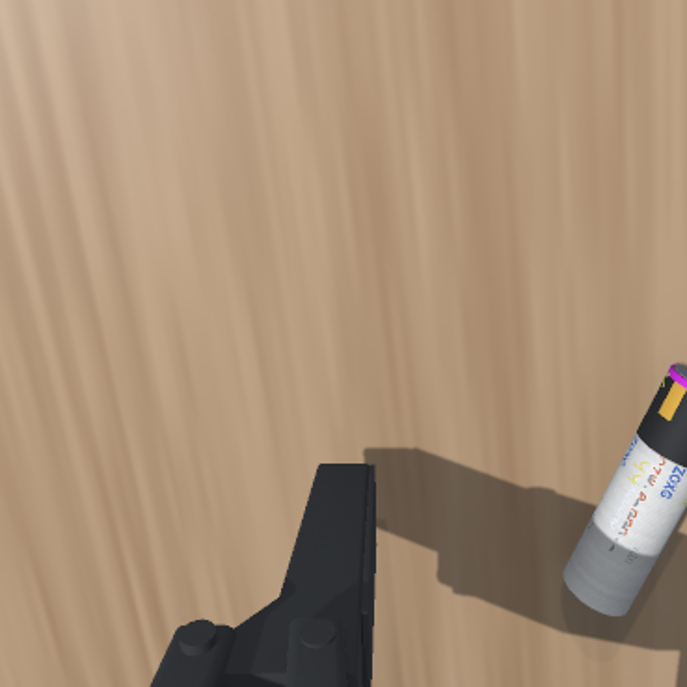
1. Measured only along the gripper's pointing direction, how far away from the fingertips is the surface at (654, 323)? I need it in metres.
Roughly 0.012 metres.
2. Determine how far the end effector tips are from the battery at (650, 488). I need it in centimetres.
I estimate 0.5 centimetres.
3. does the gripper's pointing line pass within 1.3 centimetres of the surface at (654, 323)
Nope.
